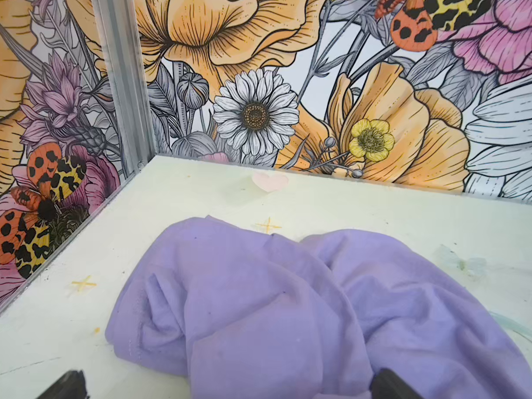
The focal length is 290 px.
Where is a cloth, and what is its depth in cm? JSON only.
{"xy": [279, 320], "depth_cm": 19.2}
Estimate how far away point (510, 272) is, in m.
0.283
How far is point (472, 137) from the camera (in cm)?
37.9
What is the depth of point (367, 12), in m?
0.340
